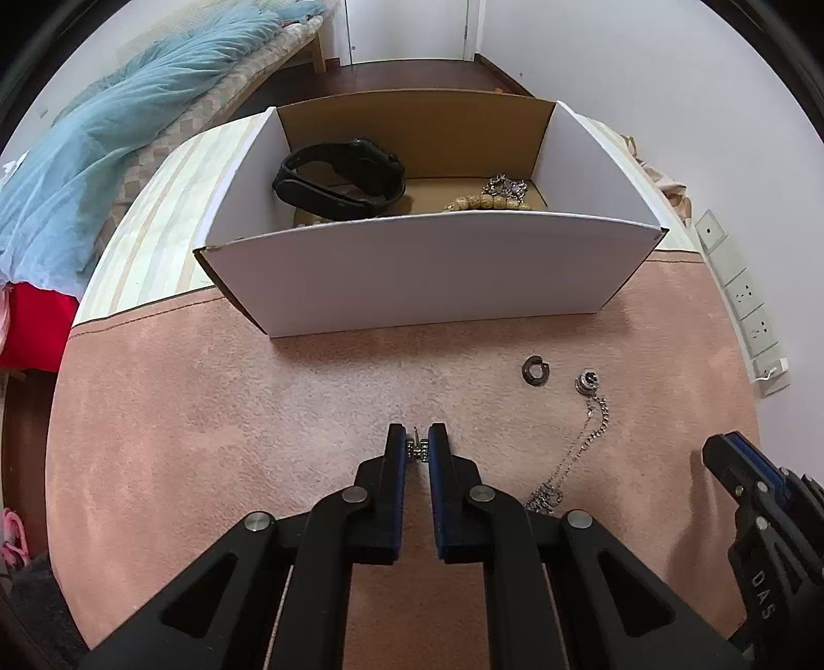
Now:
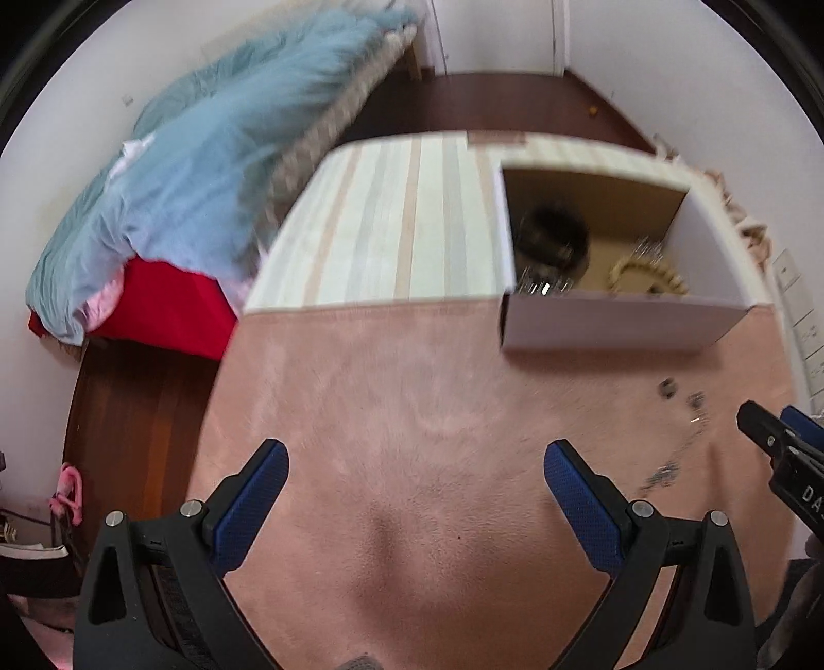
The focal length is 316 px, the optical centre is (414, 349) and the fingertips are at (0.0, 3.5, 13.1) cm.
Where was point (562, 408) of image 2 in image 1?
[352, 412]
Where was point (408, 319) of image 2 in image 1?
[182, 314]
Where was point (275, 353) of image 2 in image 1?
[85, 369]
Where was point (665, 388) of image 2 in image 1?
[532, 369]
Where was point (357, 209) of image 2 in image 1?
[173, 199]
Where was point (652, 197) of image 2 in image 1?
[498, 119]
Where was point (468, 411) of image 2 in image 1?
[228, 423]
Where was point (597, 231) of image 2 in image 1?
[428, 175]
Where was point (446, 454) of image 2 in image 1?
[208, 480]
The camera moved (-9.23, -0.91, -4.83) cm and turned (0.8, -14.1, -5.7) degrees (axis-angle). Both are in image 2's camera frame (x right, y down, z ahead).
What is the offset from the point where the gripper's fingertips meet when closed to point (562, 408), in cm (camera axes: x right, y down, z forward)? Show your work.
Match in image 1: (352, 412)
Lens distortion: too large to triangulate
Depth by eye ≈ 18.4 cm
Right of the camera ≈ 9.5 cm
Down from the camera ≈ 3.8 cm
From the fingertips = (right, down, depth) - fingertips = (9.5, 3.8, 18.4) - (0.0, 3.5, 13.1) = (9.5, 0.3, 5.3) cm
Between the fingers? no
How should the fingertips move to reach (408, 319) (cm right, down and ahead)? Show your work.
Match in image 1: (182, 314)
Lens distortion: too large to triangulate
Depth by eye ≈ 23.3 cm
Right of the camera = (x - centre x) · depth / focal length = (408 - 414) · 23.3 / 316 = -0.4 cm
Down from the camera = (y - centre y) · depth / focal length = (319 - 349) · 23.3 / 316 = -2.2 cm
From the fingertips = (right, down, depth) - fingertips = (-0.4, -2.2, 23.3) - (0.0, 3.5, 13.1) = (-0.4, -5.7, 10.2) cm
Between the fingers? no
